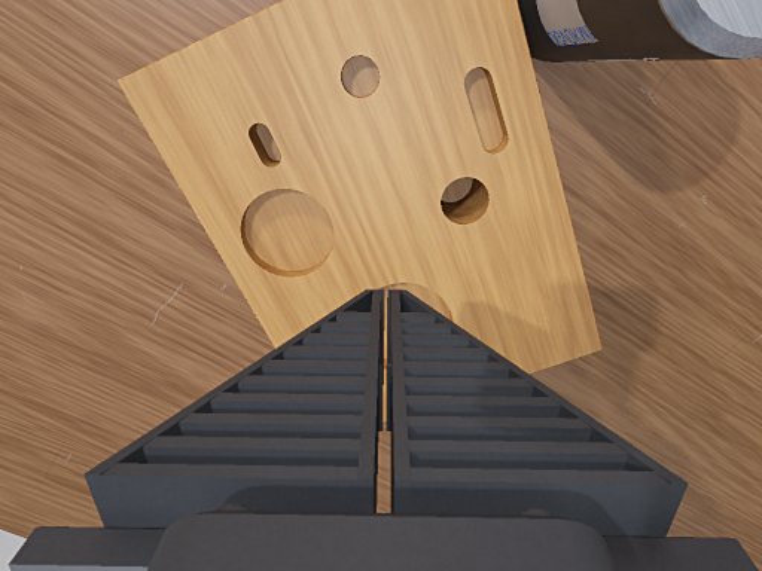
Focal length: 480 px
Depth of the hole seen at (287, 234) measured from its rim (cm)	0.7
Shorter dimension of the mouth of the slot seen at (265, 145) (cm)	0.9
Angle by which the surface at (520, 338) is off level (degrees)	0
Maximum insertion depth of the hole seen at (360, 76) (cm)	1.0
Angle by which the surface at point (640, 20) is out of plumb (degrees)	0
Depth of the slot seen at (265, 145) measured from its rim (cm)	1.5
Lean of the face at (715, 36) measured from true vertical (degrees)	45
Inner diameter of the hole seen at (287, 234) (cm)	4.1
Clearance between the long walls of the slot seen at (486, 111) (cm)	1.1
